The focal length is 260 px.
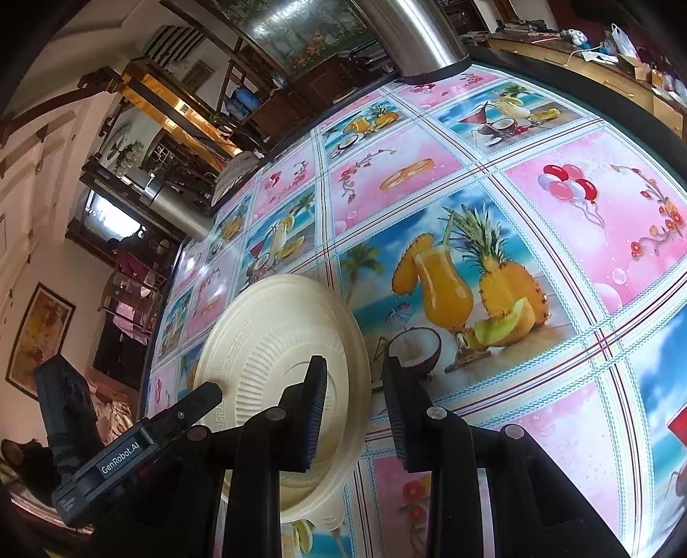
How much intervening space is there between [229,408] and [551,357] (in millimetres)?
211

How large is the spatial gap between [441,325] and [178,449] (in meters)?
0.133

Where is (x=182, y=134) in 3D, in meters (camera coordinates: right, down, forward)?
(-2.043, -1.941, 2.292)

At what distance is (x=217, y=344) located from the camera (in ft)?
0.590

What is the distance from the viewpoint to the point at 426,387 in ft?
0.415

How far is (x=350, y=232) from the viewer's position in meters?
0.216

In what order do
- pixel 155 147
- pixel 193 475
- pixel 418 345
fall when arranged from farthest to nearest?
pixel 155 147 > pixel 418 345 > pixel 193 475

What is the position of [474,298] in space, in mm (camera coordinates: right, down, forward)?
(67, 2, 133)

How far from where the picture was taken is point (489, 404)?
104 mm

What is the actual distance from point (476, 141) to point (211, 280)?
1.261ft

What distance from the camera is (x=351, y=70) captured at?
159.6cm

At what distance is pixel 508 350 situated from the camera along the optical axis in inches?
4.34

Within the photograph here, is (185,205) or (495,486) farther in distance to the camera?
(185,205)

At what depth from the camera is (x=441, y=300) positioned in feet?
0.473

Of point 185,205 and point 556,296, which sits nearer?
point 556,296

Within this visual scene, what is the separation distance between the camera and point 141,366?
2.946 m

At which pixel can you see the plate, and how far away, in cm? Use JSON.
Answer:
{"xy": [275, 343], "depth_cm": 18.4}

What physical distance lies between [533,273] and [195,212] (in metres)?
0.591
